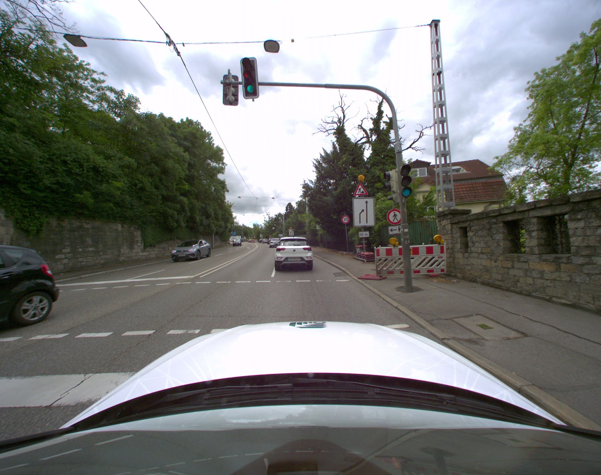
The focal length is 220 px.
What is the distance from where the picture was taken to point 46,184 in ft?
32.7

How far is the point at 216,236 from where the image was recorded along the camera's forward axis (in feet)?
136

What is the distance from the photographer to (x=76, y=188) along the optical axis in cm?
1185

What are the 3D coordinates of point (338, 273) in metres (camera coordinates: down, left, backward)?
(1.53, -1.40, -9.28)

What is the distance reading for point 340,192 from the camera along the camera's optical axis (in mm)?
16980

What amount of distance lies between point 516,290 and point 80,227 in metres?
18.7

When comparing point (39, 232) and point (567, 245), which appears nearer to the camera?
point (567, 245)

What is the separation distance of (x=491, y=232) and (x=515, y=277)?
1149 mm

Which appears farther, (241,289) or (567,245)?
(241,289)

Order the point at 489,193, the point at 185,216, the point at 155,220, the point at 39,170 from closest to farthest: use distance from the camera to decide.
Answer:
the point at 39,170
the point at 155,220
the point at 489,193
the point at 185,216

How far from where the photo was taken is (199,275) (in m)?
9.21

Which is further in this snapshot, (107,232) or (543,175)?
(107,232)

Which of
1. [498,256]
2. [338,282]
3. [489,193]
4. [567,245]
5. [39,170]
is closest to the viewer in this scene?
[567,245]

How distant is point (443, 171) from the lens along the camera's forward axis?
316 inches

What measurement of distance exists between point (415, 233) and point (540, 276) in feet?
15.2

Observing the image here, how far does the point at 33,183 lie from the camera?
32.3ft

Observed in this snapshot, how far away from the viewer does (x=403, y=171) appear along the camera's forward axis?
5697mm

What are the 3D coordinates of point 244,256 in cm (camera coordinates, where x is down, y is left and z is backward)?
(166, 496, -1861)

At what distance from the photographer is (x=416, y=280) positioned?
6702 mm

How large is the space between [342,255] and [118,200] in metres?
15.0

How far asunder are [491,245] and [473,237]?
545mm

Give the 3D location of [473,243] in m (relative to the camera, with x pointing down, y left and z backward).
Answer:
(0.20, -4.52, -6.01)

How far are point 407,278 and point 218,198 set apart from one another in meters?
34.9
